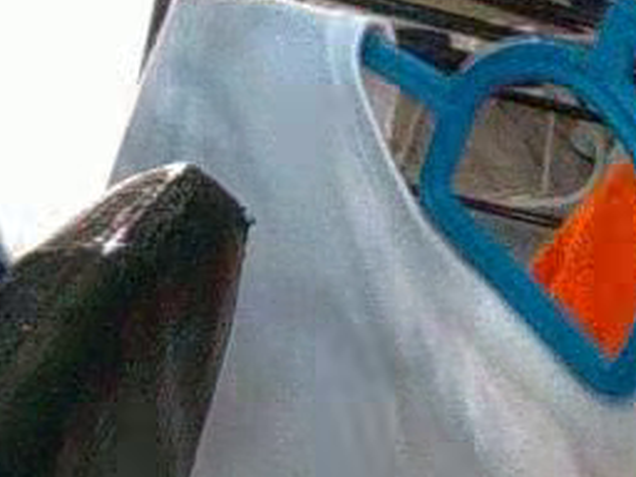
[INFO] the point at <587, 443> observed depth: 9.2 inches
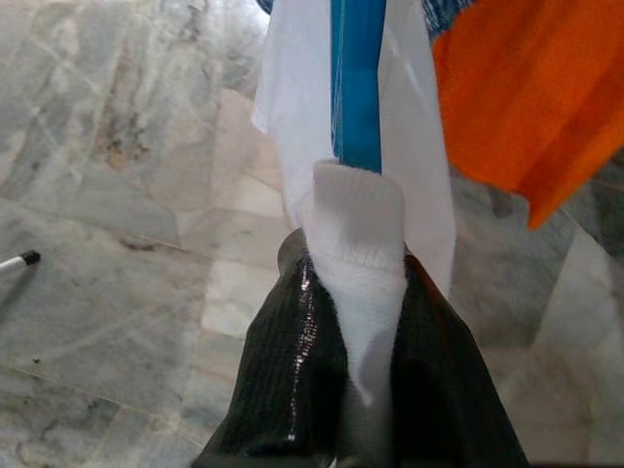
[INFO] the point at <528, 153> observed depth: 27.9 inches
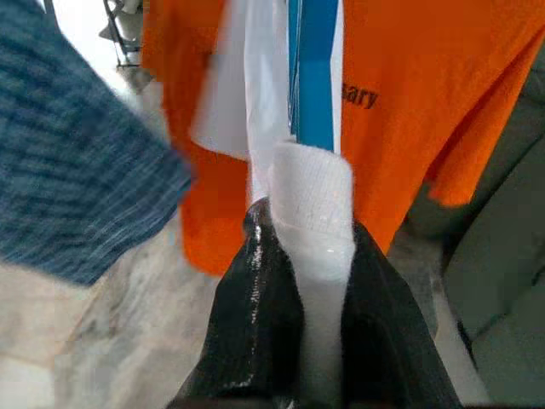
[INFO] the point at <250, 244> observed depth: 2.5 inches
